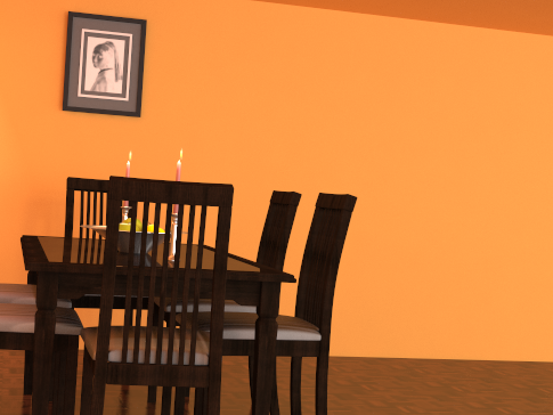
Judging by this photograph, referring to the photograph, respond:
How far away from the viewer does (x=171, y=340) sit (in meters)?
2.33

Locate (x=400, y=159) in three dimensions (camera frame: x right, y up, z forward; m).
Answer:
(0.63, 0.24, 5.12)

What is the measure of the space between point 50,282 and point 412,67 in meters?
3.00

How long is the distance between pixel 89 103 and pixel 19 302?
1.67 meters

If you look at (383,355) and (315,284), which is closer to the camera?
(315,284)

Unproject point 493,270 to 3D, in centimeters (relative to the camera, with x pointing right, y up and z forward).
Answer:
(113, -33, 527)

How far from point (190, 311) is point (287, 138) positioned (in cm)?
178

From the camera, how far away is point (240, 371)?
4.45 metres

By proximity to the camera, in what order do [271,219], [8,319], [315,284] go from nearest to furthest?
[8,319], [315,284], [271,219]

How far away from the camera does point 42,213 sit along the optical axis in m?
4.67

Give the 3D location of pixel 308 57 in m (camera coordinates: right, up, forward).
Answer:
(0.16, 0.73, 4.97)

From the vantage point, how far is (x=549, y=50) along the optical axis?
5.31 m

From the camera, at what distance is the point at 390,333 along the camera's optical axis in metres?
5.13

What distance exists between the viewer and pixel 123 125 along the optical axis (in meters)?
4.76

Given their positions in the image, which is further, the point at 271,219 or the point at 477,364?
the point at 477,364

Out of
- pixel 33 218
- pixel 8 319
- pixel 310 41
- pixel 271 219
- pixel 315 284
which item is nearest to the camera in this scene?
pixel 8 319

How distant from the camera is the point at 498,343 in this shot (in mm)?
5283

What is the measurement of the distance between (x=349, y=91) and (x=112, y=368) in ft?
9.79

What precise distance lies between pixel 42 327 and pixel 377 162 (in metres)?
2.82

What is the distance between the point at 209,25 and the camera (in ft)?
15.9

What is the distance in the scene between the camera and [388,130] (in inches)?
201

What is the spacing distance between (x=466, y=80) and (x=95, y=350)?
333 centimetres

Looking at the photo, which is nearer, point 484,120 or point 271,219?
point 271,219
